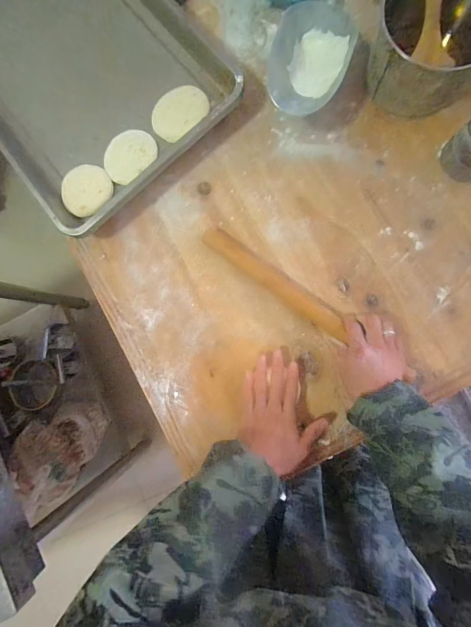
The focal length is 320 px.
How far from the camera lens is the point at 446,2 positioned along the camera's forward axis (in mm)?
468

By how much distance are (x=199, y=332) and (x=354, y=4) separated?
64.4 cm

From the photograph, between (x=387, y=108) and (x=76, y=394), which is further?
(x=76, y=394)

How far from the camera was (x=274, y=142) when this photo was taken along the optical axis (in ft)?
1.863

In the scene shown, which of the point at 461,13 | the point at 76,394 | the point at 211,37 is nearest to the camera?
the point at 461,13

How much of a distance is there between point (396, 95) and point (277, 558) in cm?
72.4

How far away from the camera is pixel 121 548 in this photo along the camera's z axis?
13.63 inches

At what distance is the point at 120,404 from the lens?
1.211 m

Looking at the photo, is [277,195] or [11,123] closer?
[277,195]

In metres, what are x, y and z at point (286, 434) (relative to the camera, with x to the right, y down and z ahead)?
(0.075, 0.179, 0.475)

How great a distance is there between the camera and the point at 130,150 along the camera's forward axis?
56.3cm

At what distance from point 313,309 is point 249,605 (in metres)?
0.383

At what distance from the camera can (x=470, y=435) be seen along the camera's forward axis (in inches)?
47.75

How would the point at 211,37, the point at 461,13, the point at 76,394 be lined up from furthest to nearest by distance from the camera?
1. the point at 76,394
2. the point at 211,37
3. the point at 461,13

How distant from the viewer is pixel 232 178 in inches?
22.50

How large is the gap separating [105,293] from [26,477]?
2.720 ft

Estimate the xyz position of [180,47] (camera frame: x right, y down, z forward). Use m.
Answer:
(-0.102, -0.488, 0.587)

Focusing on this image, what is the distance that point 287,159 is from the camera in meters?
0.562

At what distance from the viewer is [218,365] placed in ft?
1.805

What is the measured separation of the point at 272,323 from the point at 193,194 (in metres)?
0.269

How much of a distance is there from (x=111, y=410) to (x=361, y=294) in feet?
3.323

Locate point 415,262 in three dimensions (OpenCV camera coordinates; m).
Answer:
(0.292, -0.084, 0.520)

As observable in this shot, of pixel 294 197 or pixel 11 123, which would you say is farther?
pixel 11 123
